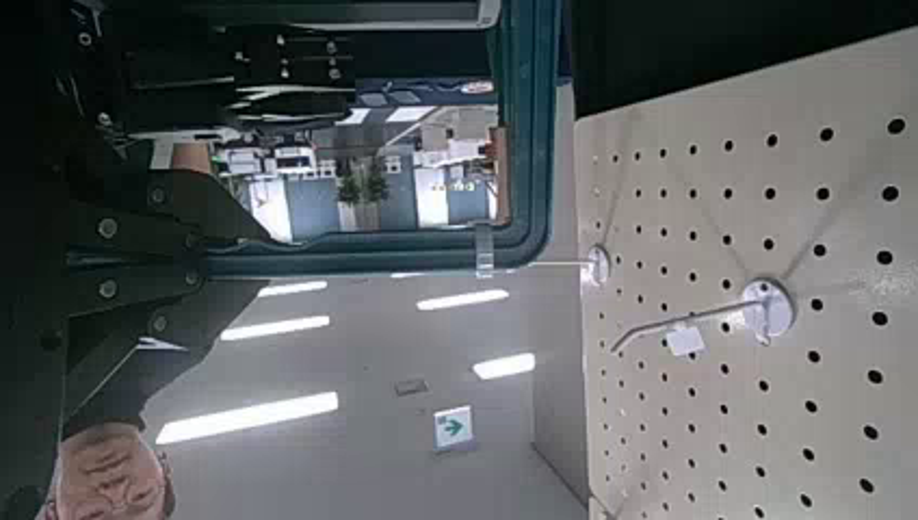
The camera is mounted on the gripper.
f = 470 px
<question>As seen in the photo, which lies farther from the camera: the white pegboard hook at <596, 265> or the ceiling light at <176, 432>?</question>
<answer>ceiling light</answer>
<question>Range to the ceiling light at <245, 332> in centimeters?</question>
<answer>394.4</answer>
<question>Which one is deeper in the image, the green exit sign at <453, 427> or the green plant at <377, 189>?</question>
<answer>green plant</answer>
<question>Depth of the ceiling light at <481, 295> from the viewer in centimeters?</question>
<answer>438.3</answer>
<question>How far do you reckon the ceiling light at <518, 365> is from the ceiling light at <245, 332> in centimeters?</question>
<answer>228.8</answer>
